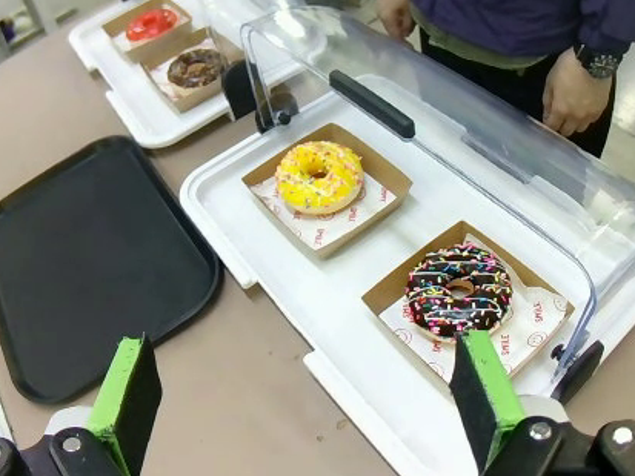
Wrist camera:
What would you say the width of the yellow donut near 320,174 is?
The span of the yellow donut near 320,174 from edge to edge is 0.087 m.
I want to know how far the red-glazed donut near 152,22 is from the camera.
The red-glazed donut near 152,22 is at a depth of 0.886 m.
